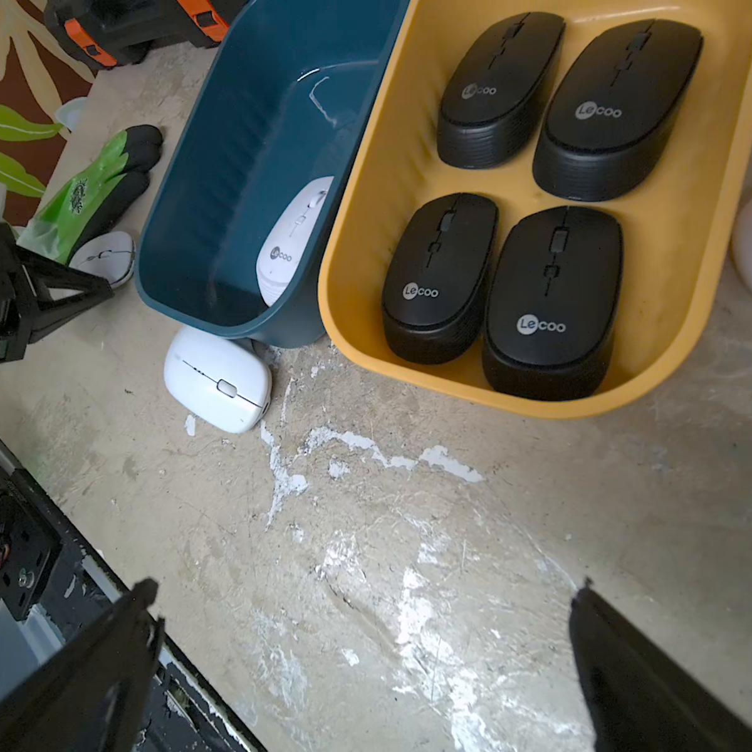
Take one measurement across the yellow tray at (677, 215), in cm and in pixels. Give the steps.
Physical size ≈ 16.6 cm
Edge pixels: (363, 138), (731, 226)
Size in the image = √((731 - 363)² + (226 - 138)²) = 378 px
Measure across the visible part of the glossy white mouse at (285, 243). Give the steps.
Physical size ≈ 8.9 cm
Edge pixels: (261, 293), (319, 178)
Size in the image = √((319 - 261)² + (293 - 178)²) = 129 px
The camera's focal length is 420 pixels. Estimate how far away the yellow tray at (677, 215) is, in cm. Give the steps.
Distance from the camera = focal length · physical size / size in the image = 420 · 16.6 / 378 = 18.4 cm
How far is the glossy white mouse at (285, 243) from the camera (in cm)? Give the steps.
Distance from the camera = focal length · physical size / size in the image = 420 · 8.9 / 129 = 29.0 cm
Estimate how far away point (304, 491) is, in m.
0.28
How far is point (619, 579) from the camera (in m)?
0.19
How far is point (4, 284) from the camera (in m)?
0.30
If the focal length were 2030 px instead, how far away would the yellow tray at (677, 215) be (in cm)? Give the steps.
Distance from the camera = focal length · physical size / size in the image = 2030 · 16.6 / 378 = 89.1 cm
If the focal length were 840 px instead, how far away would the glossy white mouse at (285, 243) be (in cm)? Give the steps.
Distance from the camera = focal length · physical size / size in the image = 840 · 8.9 / 129 = 58.0 cm
